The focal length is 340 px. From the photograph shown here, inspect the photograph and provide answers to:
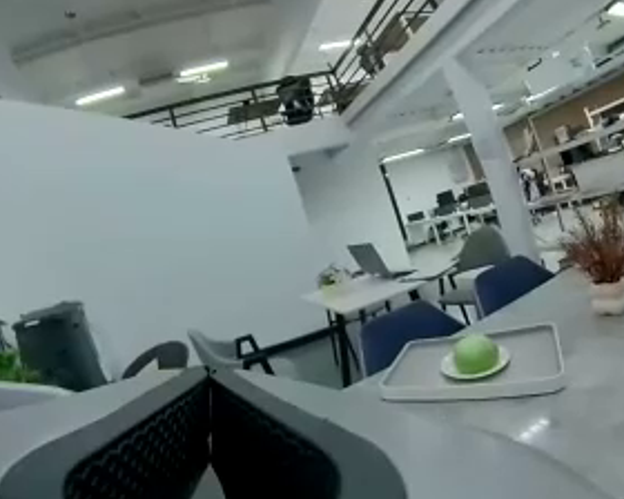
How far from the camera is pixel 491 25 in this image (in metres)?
2.76

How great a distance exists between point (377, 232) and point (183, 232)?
4.29 metres

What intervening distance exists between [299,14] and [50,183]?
5.50 m

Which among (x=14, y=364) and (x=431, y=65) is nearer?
(x=14, y=364)

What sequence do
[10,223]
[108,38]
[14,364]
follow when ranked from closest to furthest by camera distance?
[14,364], [10,223], [108,38]

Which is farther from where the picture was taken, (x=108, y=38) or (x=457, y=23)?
(x=108, y=38)

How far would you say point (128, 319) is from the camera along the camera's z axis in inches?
115.92

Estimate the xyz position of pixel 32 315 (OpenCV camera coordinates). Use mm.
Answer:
(-2205, 612, 2106)

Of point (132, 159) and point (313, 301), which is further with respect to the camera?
point (132, 159)

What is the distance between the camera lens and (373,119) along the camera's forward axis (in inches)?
203.71

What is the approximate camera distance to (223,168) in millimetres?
3483

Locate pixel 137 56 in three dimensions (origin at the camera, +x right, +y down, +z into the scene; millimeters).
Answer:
(-3531, -4151, 5767)

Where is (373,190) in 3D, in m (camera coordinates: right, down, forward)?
(1.224, -1.135, 6.748)

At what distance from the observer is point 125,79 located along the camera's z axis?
6.25 meters

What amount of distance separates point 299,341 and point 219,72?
6555 millimetres

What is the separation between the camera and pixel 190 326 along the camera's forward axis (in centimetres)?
320.4

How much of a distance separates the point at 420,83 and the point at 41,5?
612.4 centimetres

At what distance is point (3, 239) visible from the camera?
8.120 feet

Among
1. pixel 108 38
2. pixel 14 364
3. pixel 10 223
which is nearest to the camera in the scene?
pixel 14 364

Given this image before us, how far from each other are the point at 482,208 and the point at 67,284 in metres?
7.36

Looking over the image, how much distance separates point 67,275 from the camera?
8.960 feet

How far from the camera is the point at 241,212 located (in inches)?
138.41

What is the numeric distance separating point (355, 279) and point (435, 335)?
3.941 feet
